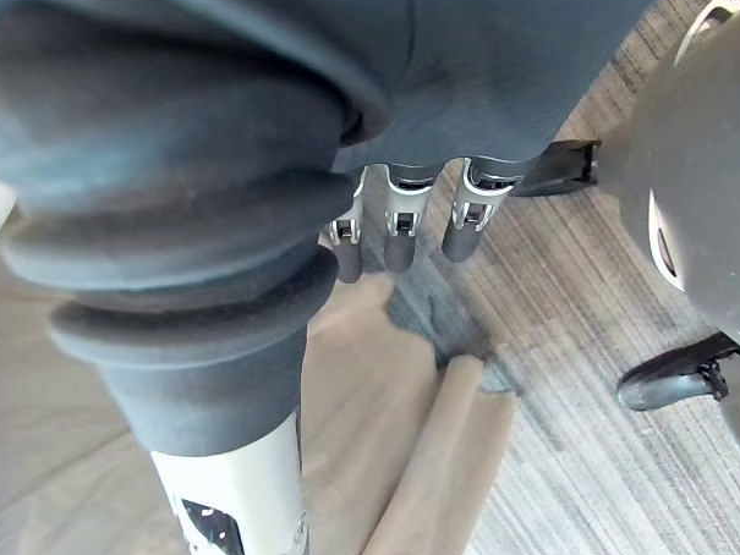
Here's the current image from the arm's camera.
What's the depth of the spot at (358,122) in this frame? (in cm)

Approximately 6.9 centimetres.

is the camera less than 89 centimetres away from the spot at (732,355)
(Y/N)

Y.

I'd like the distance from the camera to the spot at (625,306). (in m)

The camera is 0.557 metres from the spot at (625,306).

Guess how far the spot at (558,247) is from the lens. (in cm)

56.7 centimetres, roughly.

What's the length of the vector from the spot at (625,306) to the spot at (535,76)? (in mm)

My estimate is 597 millimetres.

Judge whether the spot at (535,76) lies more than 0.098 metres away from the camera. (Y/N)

N.

